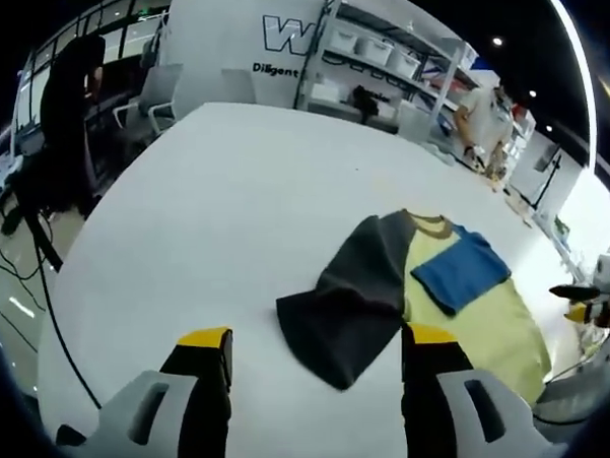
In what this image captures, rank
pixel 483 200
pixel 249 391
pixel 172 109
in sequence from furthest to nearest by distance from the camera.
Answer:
pixel 172 109, pixel 483 200, pixel 249 391

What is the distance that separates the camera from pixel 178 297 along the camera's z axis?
0.557ft

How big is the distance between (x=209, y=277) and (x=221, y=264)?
0.021 m

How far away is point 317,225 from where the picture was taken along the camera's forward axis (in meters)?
0.293

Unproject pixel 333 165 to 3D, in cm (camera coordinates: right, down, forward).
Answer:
(6.3, -14.5, 47.0)

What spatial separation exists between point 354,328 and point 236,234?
0.550 feet

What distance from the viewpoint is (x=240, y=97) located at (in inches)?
61.75

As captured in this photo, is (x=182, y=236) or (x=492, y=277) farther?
(x=492, y=277)

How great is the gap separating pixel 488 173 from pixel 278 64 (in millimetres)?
2364

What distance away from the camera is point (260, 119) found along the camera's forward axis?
65.1 cm

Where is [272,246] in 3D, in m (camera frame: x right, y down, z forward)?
(-0.037, 0.020, 0.246)

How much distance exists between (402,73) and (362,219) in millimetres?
2266

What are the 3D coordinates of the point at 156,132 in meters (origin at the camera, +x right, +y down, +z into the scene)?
(-1.098, -0.708, 1.192)

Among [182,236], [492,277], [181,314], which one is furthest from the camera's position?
[492,277]

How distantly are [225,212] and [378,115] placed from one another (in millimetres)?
2232

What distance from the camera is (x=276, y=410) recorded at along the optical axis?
11.8 centimetres

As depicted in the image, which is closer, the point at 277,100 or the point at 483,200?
the point at 483,200

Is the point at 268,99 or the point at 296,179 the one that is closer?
the point at 296,179

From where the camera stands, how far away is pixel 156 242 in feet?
0.680

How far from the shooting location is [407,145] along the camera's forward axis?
3.089 ft

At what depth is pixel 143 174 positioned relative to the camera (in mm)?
297

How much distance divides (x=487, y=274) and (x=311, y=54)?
2.597m

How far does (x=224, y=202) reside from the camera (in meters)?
0.286
